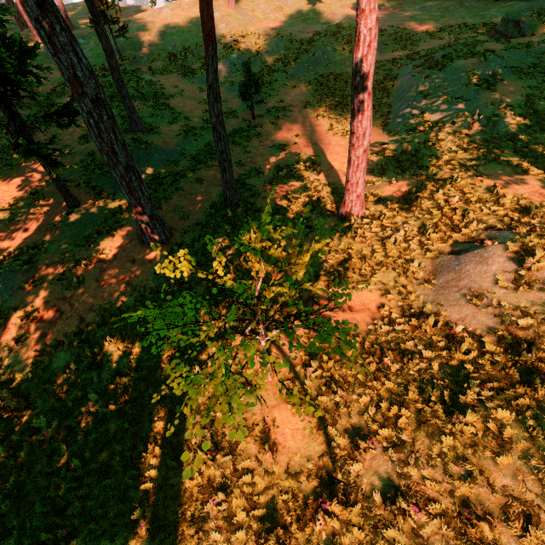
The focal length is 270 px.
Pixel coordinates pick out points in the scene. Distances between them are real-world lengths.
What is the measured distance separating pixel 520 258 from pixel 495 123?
10.0 meters

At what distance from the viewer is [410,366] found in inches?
276

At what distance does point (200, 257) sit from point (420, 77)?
18.4m

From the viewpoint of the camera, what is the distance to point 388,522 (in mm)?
5289

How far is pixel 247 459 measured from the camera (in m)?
6.62

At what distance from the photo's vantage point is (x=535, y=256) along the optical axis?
7.27 m

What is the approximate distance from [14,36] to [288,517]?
61.7ft

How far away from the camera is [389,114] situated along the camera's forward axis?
18.2 m

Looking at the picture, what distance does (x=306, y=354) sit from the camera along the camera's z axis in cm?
816

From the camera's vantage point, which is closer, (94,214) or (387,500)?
(387,500)

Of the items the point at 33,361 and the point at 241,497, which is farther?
the point at 33,361

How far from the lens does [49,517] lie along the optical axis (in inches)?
243

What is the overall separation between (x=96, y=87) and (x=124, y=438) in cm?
1005

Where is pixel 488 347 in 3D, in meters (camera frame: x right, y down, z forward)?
(5.48, 1.89, 6.92)

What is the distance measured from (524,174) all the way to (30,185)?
24.1 m

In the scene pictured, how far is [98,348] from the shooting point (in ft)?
29.0

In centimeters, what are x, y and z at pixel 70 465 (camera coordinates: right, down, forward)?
(-501, 478, 675)

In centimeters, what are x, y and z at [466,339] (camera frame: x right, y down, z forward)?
(508, 175, 715)

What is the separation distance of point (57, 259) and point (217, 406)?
12.2m

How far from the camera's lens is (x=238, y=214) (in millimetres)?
13320

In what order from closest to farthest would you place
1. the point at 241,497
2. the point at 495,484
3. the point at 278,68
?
the point at 495,484 < the point at 241,497 < the point at 278,68

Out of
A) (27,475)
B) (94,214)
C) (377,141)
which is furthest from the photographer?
(377,141)
